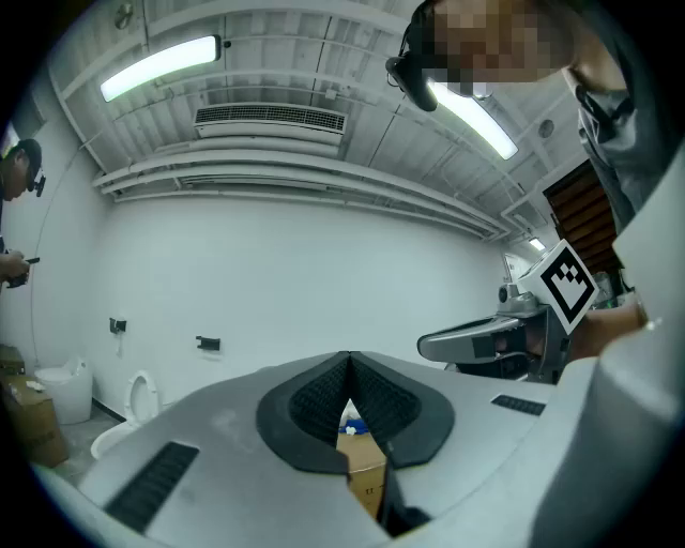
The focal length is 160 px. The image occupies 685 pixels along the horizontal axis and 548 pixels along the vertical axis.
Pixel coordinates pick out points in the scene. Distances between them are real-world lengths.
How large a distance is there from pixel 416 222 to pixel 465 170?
3.023 feet

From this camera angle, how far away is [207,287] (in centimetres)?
108.9

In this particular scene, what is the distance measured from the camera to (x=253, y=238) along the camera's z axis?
1.335m

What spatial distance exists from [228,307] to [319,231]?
3.466 ft

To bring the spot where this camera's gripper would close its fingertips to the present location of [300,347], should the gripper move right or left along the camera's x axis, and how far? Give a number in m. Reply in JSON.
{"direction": "left", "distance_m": 0.355}

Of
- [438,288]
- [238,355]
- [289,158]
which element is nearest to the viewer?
[238,355]

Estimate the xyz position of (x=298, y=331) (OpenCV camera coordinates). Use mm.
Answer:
(-368, 461, 1212)

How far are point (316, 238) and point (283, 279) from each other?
1.679 feet

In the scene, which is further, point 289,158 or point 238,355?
point 289,158

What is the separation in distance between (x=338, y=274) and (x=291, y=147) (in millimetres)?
1180

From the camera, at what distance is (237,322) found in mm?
1090

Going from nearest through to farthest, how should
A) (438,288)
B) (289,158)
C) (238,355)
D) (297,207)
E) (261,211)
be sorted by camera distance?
(238,355), (289,158), (261,211), (297,207), (438,288)

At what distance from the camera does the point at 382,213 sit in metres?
1.898

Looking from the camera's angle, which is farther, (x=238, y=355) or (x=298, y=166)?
(x=298, y=166)

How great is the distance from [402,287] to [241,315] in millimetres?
1521

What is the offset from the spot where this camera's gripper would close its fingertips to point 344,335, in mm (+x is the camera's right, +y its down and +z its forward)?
(-12, 473, 1197)

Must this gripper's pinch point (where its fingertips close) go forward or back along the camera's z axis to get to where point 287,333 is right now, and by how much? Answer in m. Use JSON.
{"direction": "forward", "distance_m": 1.074}

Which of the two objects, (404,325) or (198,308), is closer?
(198,308)

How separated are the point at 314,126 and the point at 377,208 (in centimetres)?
103.4

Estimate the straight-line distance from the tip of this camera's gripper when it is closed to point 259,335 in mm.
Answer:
1276

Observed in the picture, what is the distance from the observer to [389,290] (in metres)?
1.575

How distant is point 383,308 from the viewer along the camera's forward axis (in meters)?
1.495

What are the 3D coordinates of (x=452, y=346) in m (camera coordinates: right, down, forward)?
(0.101, 0.069, 0.128)

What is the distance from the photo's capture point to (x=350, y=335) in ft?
4.336

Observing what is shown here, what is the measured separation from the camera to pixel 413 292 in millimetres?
1661

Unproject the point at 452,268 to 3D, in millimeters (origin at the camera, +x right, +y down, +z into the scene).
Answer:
(1484, -70, 1994)

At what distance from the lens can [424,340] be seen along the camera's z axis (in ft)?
0.500
